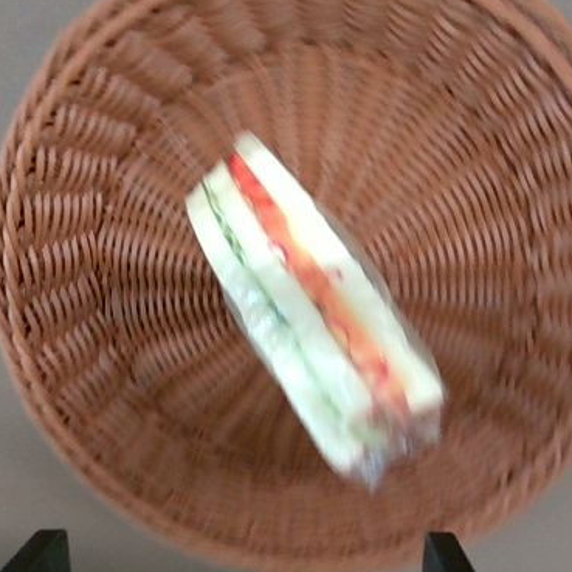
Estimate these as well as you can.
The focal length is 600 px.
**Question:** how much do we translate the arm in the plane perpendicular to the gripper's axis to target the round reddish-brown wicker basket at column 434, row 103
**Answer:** 78 mm right / 145 mm up

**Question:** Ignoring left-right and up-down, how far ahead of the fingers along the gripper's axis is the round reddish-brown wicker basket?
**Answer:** 143 mm

